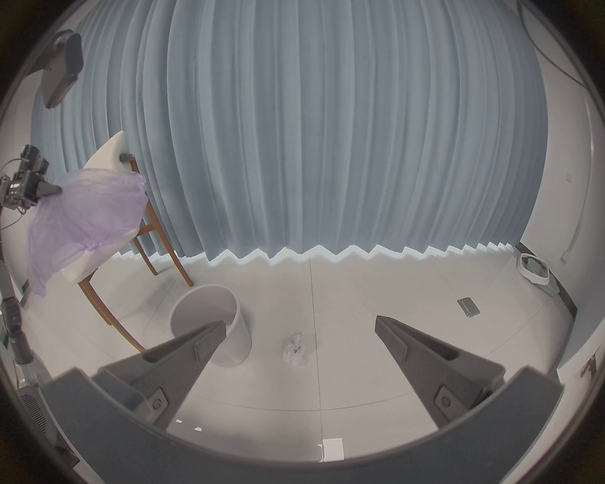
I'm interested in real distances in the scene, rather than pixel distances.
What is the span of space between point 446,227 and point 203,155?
4.962ft

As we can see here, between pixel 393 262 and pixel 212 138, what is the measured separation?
3.787 ft

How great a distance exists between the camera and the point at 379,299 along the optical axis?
0.699 m

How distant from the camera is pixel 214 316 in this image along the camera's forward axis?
0.546 metres

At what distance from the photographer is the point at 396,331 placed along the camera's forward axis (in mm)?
73

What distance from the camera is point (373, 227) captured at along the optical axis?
0.861 m

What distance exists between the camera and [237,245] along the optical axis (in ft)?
2.934

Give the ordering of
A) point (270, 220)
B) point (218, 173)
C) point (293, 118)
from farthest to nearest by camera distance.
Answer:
point (270, 220) > point (218, 173) > point (293, 118)

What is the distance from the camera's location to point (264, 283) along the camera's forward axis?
813 millimetres

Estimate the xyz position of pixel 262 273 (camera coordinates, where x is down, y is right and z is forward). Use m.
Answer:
(0.165, -0.215, 0.873)

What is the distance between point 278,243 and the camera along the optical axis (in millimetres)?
936

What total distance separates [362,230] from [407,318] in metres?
0.528

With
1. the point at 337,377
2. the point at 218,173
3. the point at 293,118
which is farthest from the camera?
the point at 218,173

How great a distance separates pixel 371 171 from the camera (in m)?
0.742

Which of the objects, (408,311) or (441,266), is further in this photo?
(441,266)

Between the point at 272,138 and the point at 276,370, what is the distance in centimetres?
92.6

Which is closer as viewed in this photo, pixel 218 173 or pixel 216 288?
pixel 216 288

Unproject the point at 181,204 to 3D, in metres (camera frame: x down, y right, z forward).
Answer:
(-0.222, -0.682, 0.788)

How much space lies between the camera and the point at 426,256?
93.3cm

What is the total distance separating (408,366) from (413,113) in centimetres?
93.9

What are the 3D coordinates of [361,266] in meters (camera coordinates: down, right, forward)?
(0.129, 0.347, 0.899)

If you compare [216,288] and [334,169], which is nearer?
[216,288]

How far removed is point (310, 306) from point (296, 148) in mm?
690
